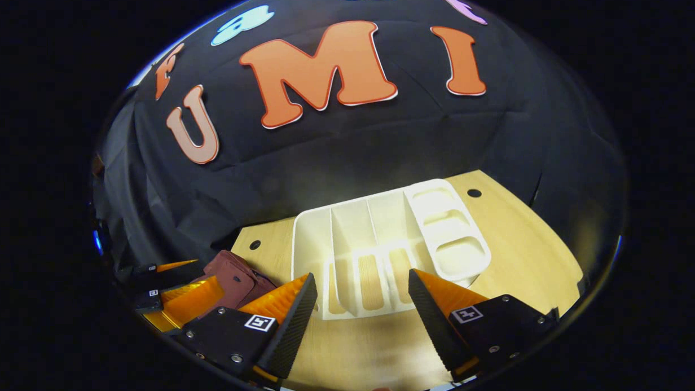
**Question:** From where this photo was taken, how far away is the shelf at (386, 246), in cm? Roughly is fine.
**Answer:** Approx. 45 cm

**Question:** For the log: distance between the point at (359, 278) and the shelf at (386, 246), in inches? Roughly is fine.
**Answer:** Approx. 5 in

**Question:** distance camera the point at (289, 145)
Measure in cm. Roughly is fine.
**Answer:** Approx. 47 cm

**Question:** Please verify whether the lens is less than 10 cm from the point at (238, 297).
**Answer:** No

